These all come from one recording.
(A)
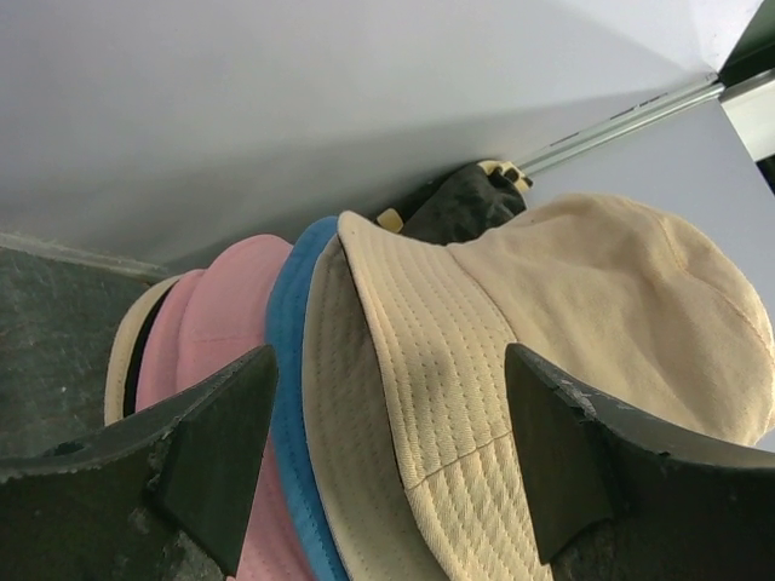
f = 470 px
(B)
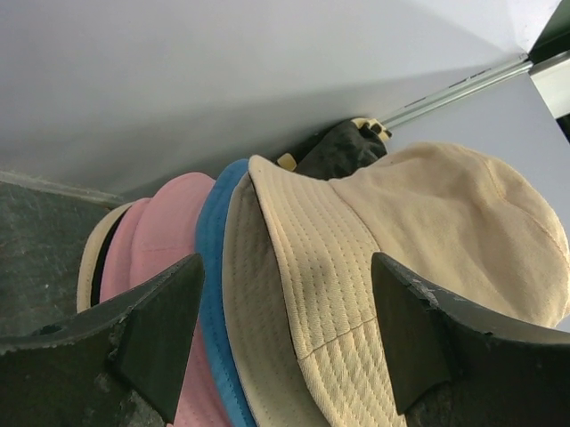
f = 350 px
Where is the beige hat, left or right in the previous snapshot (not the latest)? Left
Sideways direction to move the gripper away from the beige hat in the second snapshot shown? Right
